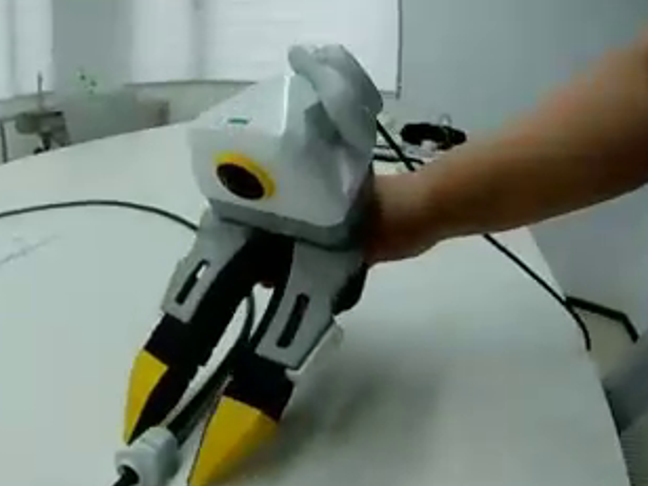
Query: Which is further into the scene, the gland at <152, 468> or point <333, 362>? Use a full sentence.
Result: When the gland at <152, 468> and point <333, 362> are compared by camera distance, the farther is point <333, 362>.
